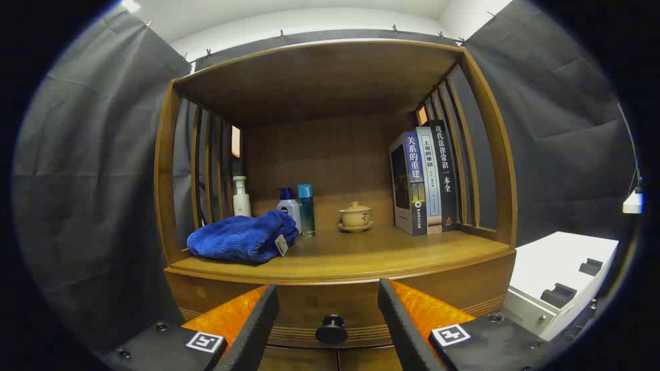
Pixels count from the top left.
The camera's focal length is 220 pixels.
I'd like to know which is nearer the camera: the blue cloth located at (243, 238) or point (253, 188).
blue cloth located at (243, 238)

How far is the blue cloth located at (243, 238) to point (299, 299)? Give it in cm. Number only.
14.3

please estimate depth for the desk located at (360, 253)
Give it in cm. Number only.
35.6

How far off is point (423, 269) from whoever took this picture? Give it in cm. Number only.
25.0

